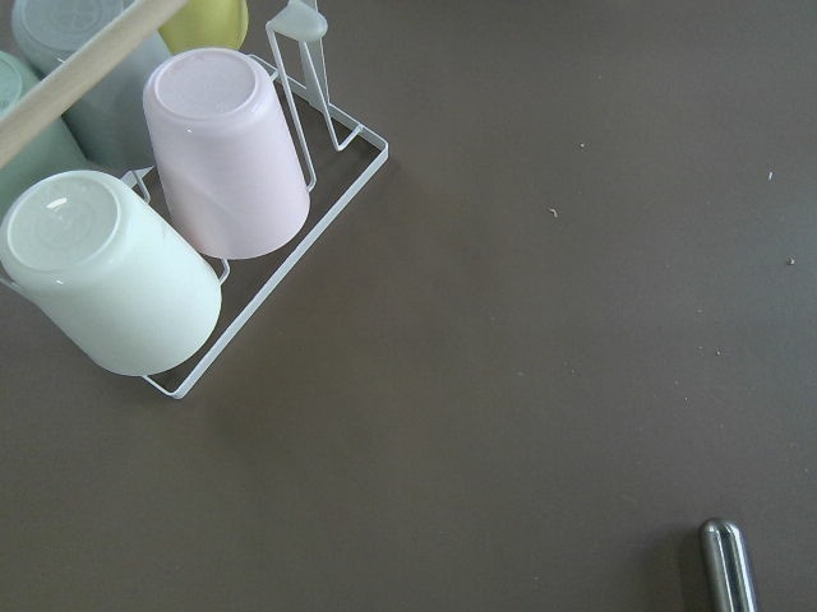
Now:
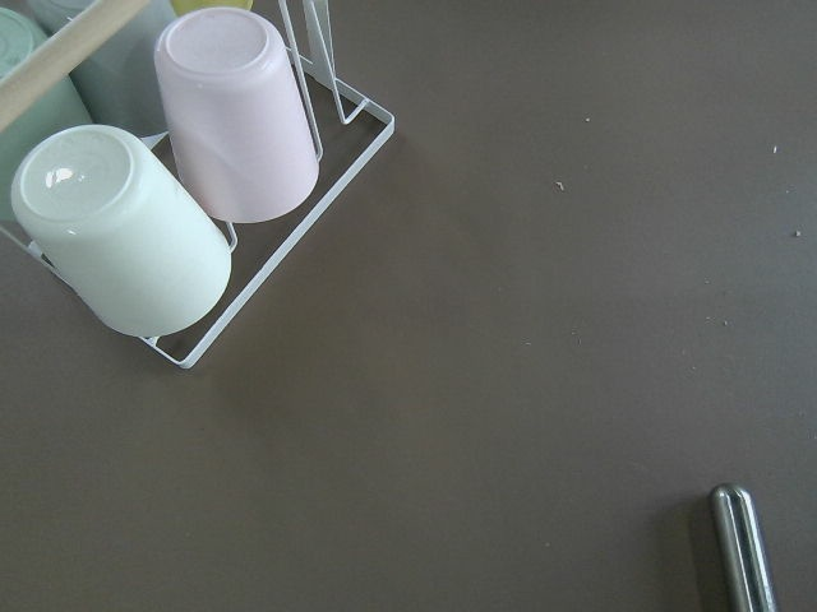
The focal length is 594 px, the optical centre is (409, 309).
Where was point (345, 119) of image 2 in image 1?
[338, 145]
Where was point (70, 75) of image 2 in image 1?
[61, 116]
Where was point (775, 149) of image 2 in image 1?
[770, 176]
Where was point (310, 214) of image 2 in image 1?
[301, 245]
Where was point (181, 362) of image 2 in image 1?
[173, 393]
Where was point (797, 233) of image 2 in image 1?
[791, 262]
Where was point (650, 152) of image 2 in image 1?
[644, 179]
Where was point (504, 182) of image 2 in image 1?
[498, 210]
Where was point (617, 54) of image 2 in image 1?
[612, 79]
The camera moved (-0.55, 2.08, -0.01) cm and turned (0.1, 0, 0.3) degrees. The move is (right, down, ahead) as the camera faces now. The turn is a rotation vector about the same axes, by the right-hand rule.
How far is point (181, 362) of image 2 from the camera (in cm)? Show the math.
In image 1: (173, 393)
Lens distortion: small
With the camera's turn undone = (173, 393) rotated by (-0.1, 0, -0.3) degrees = (173, 395)
Disparity in y = 395 − 362 = 33 px
Pixels from centre = 395 − 309 = 86 px
Depth = (focal length × move down − pixels from centre × move ahead) ÷ disparity = (594 × 2.08 − 86 × (-0.01)) ÷ 33 = (1235.52 − (-0.86)) ÷ 33 = 1236.38 ÷ 33 = 37.5 cm
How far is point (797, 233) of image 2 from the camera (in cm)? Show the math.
In image 1: (791, 262)
Lens distortion: small
With the camera's turn undone = (791, 262) rotated by (-0.1, 0, -0.3) degrees = (791, 261)
Disparity in y = 261 − 233 = 28 px
Pixels from centre = 261 − 309 = -48 px
Depth = (focal length × move down − pixels from centre × move ahead) ÷ disparity = (594 × 2.08 − (-48) × (-0.01)) ÷ 28 = (1235.52 − 0.48) ÷ 28 = 1235.04 ÷ 28 = 44.1 cm
